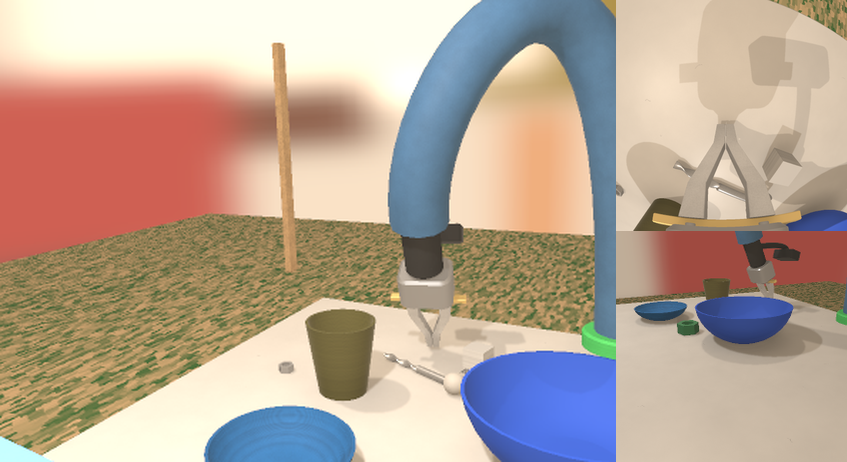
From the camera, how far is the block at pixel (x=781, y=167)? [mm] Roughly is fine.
120 millimetres
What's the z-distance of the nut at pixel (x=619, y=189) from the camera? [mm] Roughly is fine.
143 millimetres
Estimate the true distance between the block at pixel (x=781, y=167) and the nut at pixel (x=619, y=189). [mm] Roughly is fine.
214 millimetres
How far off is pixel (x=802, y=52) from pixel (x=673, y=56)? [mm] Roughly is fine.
118 millimetres
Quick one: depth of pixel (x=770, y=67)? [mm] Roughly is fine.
120 millimetres
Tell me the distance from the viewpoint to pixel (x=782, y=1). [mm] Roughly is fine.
719 millimetres
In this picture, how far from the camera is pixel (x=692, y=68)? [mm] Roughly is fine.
115 millimetres
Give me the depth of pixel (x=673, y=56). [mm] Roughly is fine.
111 millimetres
